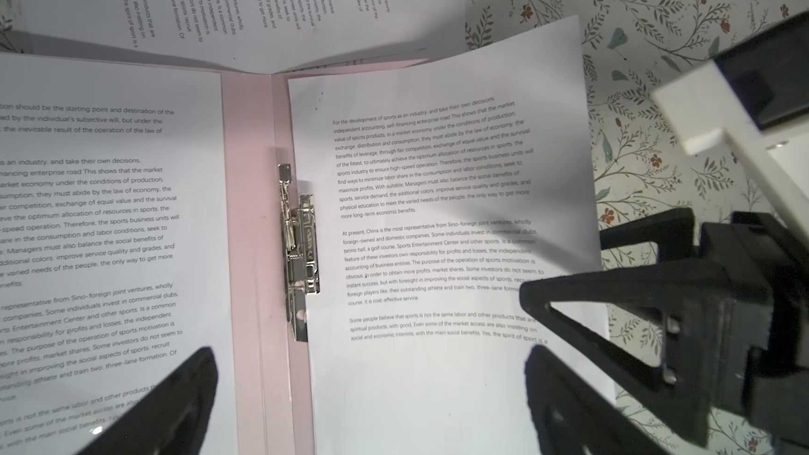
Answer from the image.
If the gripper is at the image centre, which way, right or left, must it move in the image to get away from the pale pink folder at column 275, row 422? right
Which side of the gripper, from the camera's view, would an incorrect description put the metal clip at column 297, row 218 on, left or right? right
